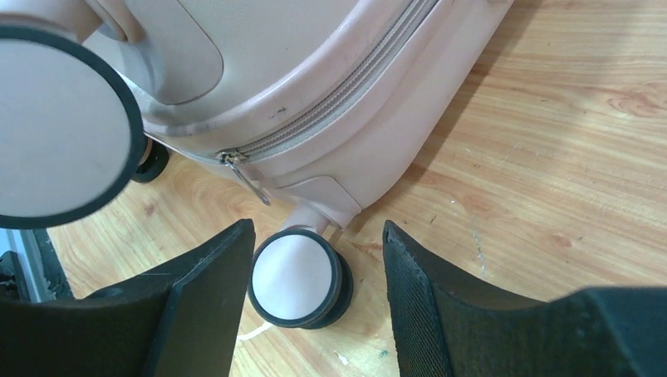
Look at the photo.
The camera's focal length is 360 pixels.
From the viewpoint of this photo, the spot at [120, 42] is 133 mm away.
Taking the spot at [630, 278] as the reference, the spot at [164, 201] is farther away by 207 mm.
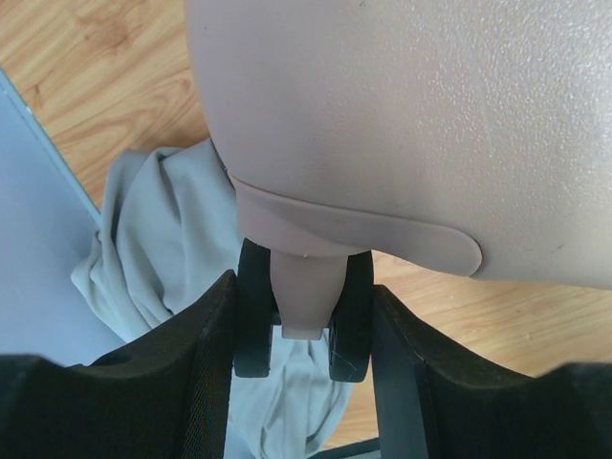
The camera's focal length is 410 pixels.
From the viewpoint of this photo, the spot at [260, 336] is 128 mm away.
